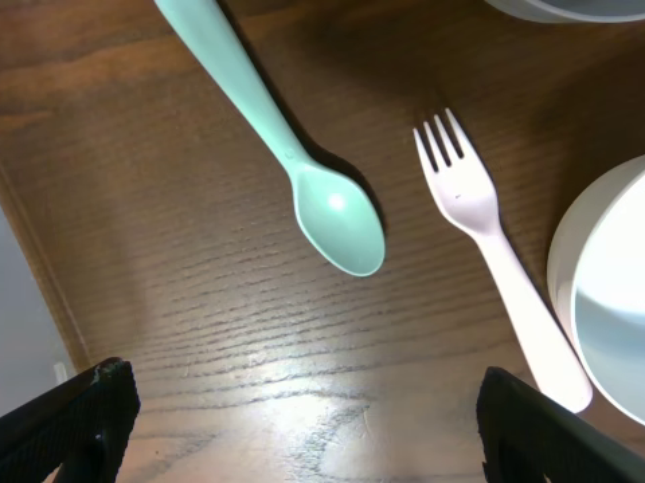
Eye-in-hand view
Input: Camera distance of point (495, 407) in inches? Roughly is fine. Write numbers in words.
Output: three inches
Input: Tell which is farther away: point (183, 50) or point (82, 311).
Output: point (82, 311)
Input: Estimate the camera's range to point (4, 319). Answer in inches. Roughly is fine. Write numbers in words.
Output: nine inches
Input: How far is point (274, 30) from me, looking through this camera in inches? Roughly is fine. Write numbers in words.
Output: seven inches
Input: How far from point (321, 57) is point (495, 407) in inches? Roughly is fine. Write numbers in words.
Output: six inches
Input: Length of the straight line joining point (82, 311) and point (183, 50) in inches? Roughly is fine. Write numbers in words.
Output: six inches
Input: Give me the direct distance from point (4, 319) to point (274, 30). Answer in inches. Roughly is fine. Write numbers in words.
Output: eight inches
